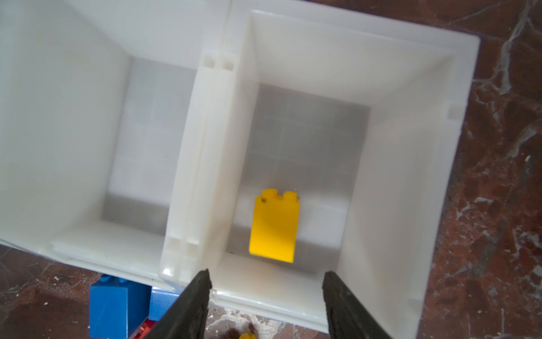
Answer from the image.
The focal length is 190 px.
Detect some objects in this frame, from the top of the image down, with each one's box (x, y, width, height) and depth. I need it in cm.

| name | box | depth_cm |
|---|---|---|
| white plastic bin | [0, 0, 479, 338] | 17.7 |
| yellow toy block | [249, 189, 51, 74] | 13.7 |
| blue toy block | [89, 275, 62, 64] | 15.4 |
| blue toy block | [148, 287, 32, 34] | 16.7 |

